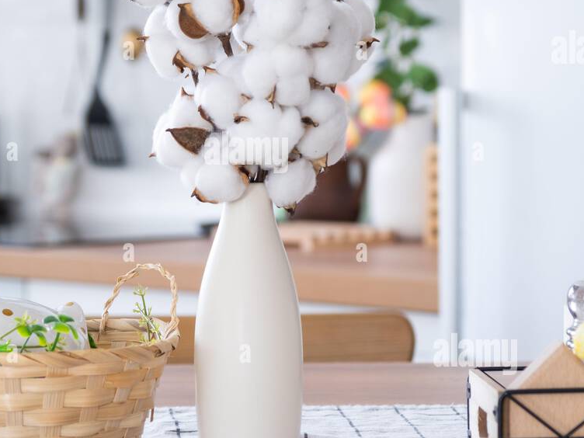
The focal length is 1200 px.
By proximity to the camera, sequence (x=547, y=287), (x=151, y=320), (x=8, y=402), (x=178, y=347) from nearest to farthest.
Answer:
1. (x=8, y=402)
2. (x=151, y=320)
3. (x=178, y=347)
4. (x=547, y=287)

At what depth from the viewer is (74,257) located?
7.22 feet

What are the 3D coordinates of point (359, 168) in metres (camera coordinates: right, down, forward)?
(0.15, -0.11, 2.59)

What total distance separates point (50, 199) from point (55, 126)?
22 cm

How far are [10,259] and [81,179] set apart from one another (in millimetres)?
804

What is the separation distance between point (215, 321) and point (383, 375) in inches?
17.3

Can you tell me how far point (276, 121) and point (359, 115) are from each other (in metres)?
1.76

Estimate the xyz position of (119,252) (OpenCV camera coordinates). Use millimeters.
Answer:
(-320, 63, 2222)

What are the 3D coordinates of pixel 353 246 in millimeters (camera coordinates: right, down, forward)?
(120, 54, 2354)

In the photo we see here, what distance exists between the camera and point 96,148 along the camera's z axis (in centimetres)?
297

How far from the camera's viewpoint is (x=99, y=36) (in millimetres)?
2960

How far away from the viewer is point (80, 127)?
3030 mm

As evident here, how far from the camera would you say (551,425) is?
0.75 meters

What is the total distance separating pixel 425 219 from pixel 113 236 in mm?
646

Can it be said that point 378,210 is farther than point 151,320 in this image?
Yes

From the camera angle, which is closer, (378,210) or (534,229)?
(534,229)

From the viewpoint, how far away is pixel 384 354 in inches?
58.5

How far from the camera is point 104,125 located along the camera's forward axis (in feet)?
9.72

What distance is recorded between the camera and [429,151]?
237 cm

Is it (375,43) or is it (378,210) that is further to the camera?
(378,210)

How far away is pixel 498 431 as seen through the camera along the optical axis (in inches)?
29.5

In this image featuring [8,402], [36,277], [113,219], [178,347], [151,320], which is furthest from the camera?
[113,219]

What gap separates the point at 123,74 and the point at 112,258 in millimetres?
910
